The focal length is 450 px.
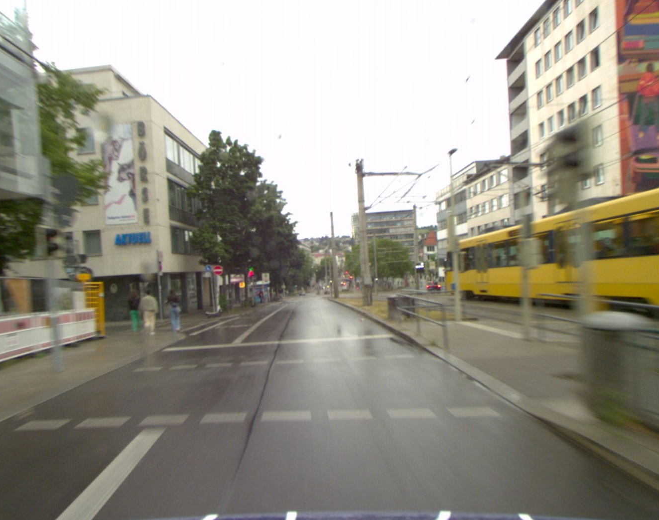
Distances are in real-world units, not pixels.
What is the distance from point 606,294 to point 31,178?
1752cm

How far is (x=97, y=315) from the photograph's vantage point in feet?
51.1

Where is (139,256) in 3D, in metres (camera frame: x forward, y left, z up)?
(26.54, 11.59, 0.18)

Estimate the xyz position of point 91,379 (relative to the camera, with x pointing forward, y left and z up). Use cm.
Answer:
(831, 466, -231)

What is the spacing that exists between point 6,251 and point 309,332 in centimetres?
1174

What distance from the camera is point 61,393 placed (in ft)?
23.2

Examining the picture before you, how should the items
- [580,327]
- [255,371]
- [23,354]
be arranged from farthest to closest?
[23,354] → [255,371] → [580,327]

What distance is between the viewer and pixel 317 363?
31.8 feet

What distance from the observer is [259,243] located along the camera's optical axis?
3191 cm

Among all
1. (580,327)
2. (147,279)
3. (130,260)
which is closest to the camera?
(580,327)

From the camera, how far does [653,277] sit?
1238 cm

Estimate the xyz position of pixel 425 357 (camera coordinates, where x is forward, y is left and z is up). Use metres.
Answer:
(9.56, -1.95, -2.05)

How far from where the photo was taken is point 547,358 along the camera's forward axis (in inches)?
360

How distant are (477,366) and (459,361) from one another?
1.65ft

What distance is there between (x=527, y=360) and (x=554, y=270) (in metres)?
8.89

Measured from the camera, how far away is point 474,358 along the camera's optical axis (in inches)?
370

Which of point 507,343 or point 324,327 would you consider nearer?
point 507,343

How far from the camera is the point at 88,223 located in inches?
1047

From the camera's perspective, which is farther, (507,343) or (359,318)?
(359,318)

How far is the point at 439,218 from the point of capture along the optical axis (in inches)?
3126

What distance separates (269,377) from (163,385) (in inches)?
72.0

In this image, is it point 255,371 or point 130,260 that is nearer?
point 255,371

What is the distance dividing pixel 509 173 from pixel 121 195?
41581mm
